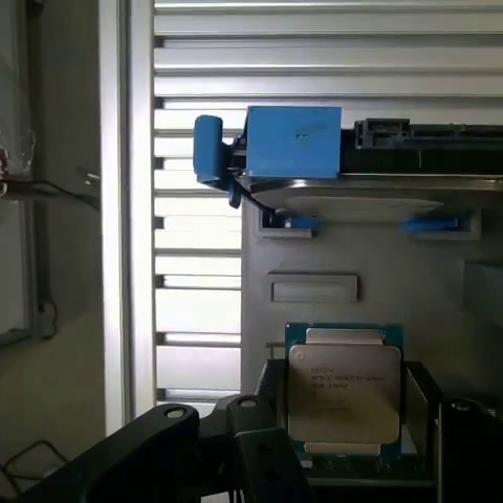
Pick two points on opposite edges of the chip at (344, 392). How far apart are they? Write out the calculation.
Actual size ≈ 3.2 cm
Edges: (344, 345), (344, 444)
Size in the image = 444 − 345 = 99 px
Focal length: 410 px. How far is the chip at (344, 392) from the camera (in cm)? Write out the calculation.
Depth = focal length × actual size ÷ size in the image = 410 × 3.2 ÷ 99 = 13.3 cm
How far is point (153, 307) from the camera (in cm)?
28.4
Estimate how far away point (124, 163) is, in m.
0.281
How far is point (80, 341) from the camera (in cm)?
114.7
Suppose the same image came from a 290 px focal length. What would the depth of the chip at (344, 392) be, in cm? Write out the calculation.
Depth = focal length × actual size ÷ size in the image = 290 × 3.2 ÷ 99 = 9.4 cm
